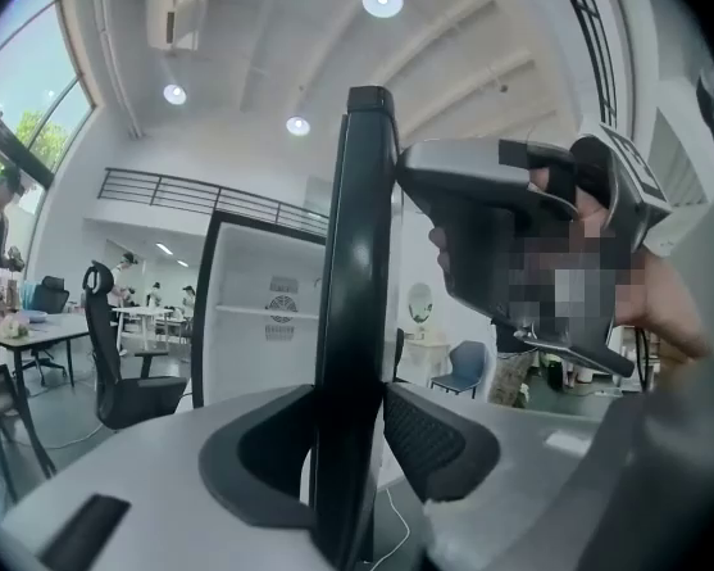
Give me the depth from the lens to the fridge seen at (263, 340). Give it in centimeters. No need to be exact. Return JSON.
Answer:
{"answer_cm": 51}
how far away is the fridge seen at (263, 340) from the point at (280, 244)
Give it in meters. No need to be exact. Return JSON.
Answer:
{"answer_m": 0.29}
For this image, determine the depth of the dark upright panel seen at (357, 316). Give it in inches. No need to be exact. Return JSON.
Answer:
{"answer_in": 4}
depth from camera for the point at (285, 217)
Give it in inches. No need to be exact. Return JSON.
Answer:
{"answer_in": 177}
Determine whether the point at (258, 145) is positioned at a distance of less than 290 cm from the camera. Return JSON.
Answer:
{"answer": false}
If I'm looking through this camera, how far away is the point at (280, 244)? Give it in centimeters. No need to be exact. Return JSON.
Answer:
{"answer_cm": 42}
